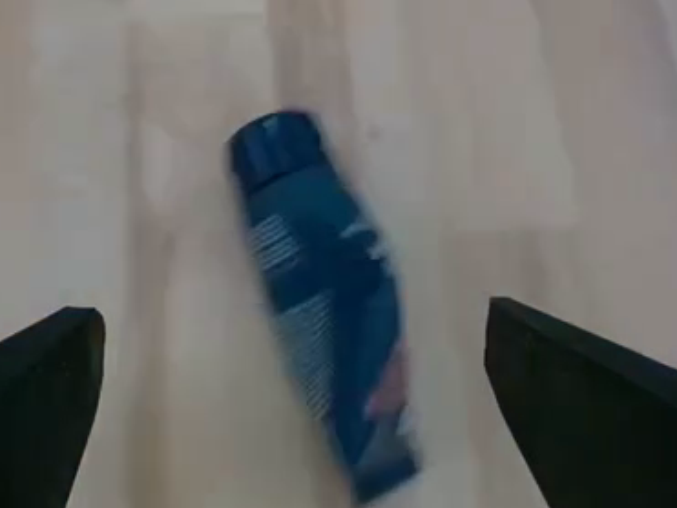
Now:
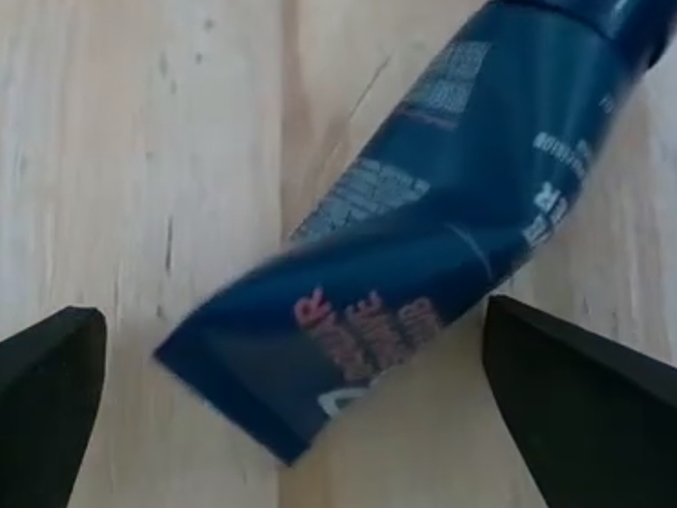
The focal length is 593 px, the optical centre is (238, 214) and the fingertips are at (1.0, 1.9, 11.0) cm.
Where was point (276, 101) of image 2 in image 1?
[130, 224]
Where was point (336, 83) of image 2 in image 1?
[172, 209]
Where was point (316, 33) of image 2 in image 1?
[154, 176]
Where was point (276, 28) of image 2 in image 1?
[127, 172]
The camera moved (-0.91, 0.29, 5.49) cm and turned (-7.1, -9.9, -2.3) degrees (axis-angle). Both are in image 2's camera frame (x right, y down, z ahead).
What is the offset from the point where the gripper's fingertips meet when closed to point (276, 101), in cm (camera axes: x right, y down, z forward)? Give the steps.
Match in image 1: (130, 224)
Lens distortion: small
With the camera's turn undone = (130, 224) rotated by (7.1, 9.9, 2.3) degrees = (235, 148)
Parallax in y = 148 − 101 = 47 px
Pixels from centre = 148 − 214 = -66 px
Depth = (focal length × move down − pixels from centre × move ahead) ÷ parallax = (593 × 0.29 − (-66) × 5.49) ÷ 47 = (171.97 − (-362.34)) ÷ 47 = 534.31 ÷ 47 = 11.4 cm
Right of the camera = (x − centre x) × depth ÷ focal length = (276 − 238) × 11.4 ÷ 593 = 0.7 cm
Down from the camera = (y − centre y) × depth ÷ focal length = (101 − 214) × 11.4 ÷ 593 = -2.2 cm
From the fingertips = (right, down, depth) − fingertips = (0.7, -2.2, 11.4) − (1.0, 1.9, 11.0) = (-0.3, -4.1, 0.4) cm
If I closed now, would that point be between the fingertips? no
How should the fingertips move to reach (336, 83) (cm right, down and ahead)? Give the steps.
Match in image 1: (172, 209)
Lens distortion: small
With the camera's turn undone = (172, 209) rotated by (7.1, 9.9, 2.3) degrees = (276, 134)
Parallax in x = 276 − 336 = -60 px
Pixels from centre = 276 − 238 = 38 px
Depth = (focal length × move right − pixels from centre × move ahead) ÷ parallax = (593 × (-0.91) − 38 × 5.49) ÷ (-60) = (-539.63 − 208.62) ÷ (-60) = -748.25 ÷ (-60) = 12.5 cm
Right of the camera = (x − centre x) × depth ÷ focal length = (336 − 238) × 12.5 ÷ 593 = 2.1 cm
Down from the camera = (y − centre y) × depth ÷ focal length = (83 − 214) × 12.5 ÷ 593 = -2.8 cm
From the fingertips = (right, down, depth) − fingertips = (2.1, -2.8, 12.5) − (1.0, 1.9, 11.0) = (1.1, -4.7, 1.5) cm
If I closed now, would that point be between the fingertips? no
